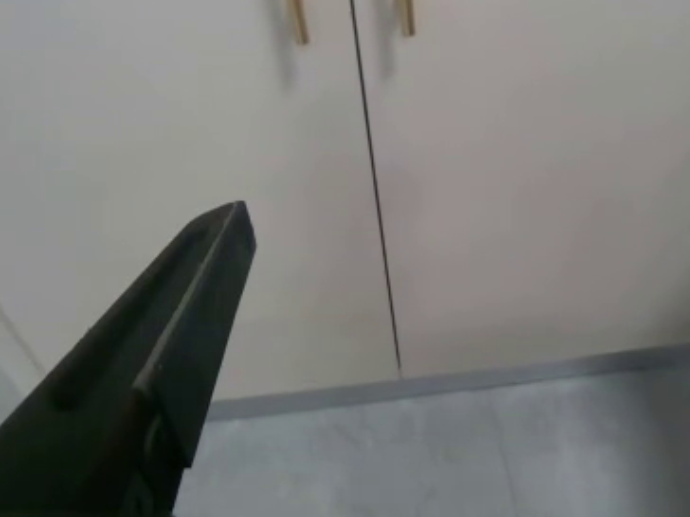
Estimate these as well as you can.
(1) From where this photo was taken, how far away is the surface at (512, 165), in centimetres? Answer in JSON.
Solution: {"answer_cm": 54.5}
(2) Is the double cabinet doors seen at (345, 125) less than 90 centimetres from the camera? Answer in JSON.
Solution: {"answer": true}
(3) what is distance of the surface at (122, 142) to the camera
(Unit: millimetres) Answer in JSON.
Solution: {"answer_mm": 521}
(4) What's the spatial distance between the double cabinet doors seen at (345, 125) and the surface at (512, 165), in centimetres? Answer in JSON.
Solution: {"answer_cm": 15.6}
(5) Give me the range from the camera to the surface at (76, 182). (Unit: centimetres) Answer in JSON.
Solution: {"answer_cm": 54.7}
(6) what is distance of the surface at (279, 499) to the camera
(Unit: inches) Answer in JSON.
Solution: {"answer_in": 32.6}
